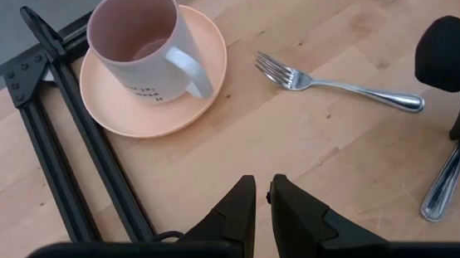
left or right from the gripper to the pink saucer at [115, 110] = Left
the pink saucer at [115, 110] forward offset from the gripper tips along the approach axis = 22 cm
